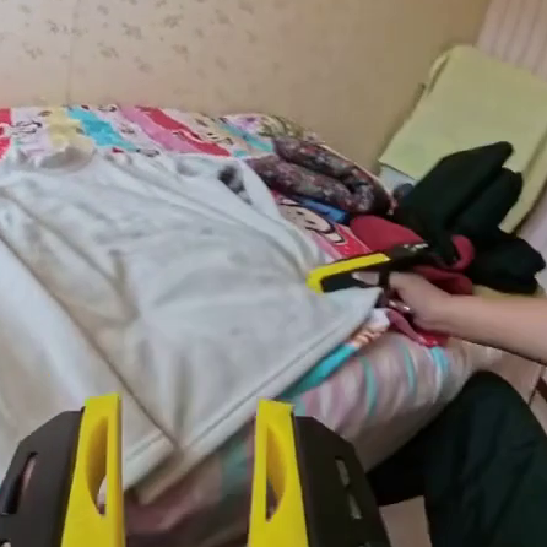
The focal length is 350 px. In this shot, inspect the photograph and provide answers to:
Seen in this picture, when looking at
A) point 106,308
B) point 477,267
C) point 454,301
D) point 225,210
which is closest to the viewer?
point 106,308

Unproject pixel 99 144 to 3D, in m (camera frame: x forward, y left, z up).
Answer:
(0.872, 0.434, 0.382)

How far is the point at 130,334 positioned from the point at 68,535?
0.250 m

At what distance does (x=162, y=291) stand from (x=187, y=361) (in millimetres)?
103

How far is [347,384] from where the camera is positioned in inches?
13.98

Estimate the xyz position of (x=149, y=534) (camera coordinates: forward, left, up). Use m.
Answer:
(0.190, 0.087, -0.186)

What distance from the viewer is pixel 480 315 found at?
0.449 m

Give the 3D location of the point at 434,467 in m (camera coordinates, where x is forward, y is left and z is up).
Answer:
(0.498, -0.290, -0.293)

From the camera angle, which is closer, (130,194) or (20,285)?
(20,285)

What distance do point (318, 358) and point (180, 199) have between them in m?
0.393

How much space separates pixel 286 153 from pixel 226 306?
63.0cm

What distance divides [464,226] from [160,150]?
793 mm

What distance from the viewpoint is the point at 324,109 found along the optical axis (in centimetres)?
207.5

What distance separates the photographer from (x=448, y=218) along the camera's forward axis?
0.767 m

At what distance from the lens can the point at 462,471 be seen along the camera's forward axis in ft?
1.475

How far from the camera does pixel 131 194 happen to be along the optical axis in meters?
0.567

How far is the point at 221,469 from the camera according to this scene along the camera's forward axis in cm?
24.0

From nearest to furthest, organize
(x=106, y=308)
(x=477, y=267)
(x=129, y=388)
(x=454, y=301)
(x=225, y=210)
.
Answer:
(x=129, y=388), (x=106, y=308), (x=454, y=301), (x=225, y=210), (x=477, y=267)

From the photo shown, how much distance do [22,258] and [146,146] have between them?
756 millimetres

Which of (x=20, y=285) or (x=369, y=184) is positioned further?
(x=369, y=184)

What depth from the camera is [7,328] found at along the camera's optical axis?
0.772ft

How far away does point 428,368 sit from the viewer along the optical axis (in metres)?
0.474

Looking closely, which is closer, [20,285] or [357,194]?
[20,285]
